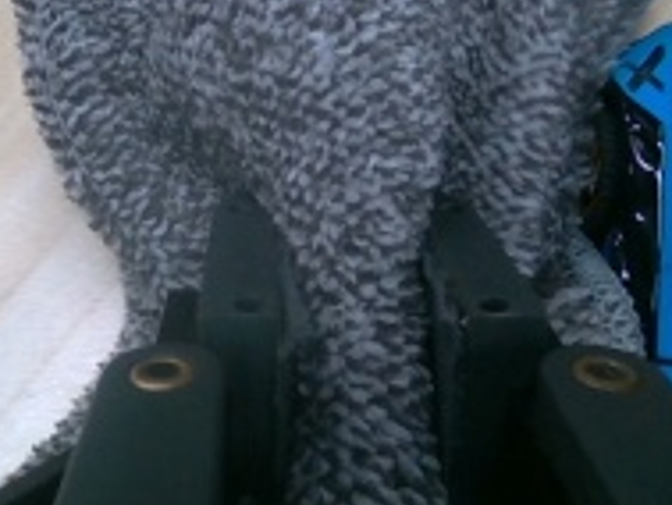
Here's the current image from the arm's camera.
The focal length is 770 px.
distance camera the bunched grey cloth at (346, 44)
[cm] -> 8.5
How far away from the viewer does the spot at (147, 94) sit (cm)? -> 9.5
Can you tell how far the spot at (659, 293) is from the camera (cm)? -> 10.4
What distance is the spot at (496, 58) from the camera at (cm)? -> 9.4
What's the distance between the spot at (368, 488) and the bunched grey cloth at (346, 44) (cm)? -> 4.7
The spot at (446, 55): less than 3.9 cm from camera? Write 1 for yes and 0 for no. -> 0
